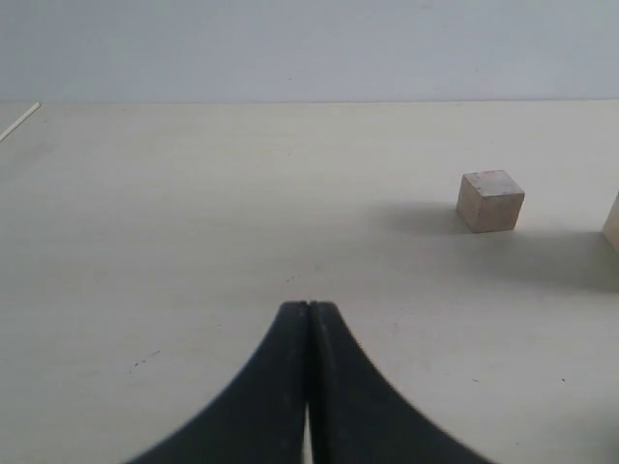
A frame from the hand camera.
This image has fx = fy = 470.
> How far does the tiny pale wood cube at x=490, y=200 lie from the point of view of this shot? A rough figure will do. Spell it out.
Forty-one centimetres.
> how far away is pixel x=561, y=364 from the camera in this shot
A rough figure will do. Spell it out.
Thirty-two centimetres.
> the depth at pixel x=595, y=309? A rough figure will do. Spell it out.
Thirty-five centimetres.
